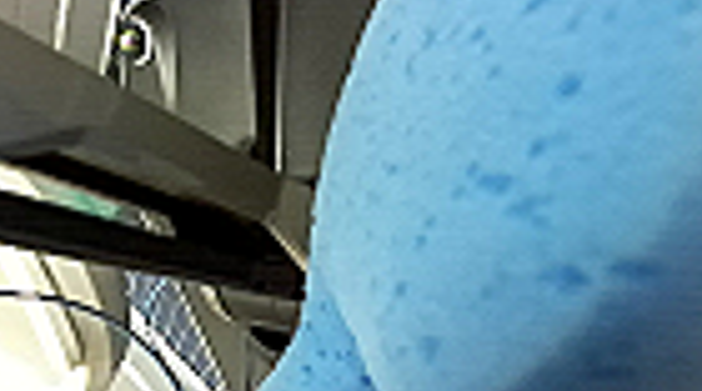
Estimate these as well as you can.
### The surface at [293, 42] — depth? I need it in cm.
48.8 centimetres

### Of the two, the surface at [218, 348] and the surface at [323, 67], which one is farther back?
The surface at [218, 348]

### distance camera the surface at [243, 112]
I need it in cm.
49.1 centimetres

